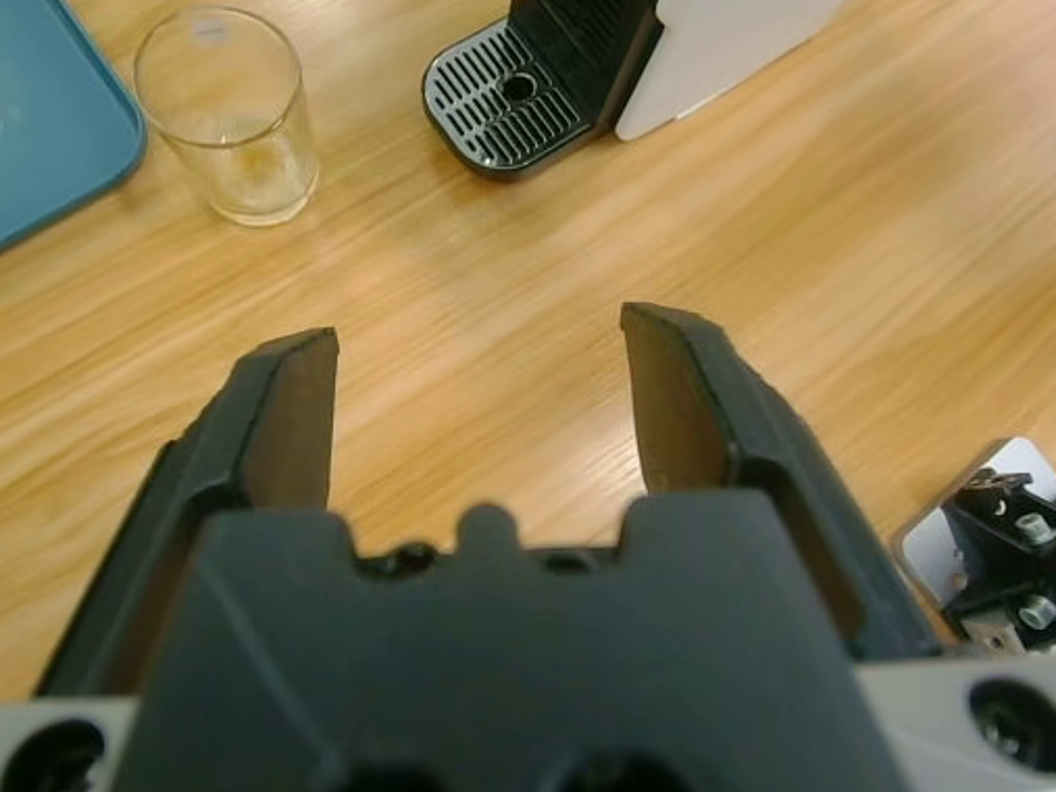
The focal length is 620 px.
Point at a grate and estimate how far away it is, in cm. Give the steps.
Pixel: (498, 105)
Edges: (457, 45), (539, 160)
Size in the image = sqrt((539 - 457)^2 + (160 - 45)^2) = 141 px
Real size: about 8.3 cm
Distance from the camera = focal length * real size / size in the image = 620 * 8.3 / 141 = 36.5 cm
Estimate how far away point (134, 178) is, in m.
0.34
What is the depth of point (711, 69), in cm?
34.3
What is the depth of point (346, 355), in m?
0.33
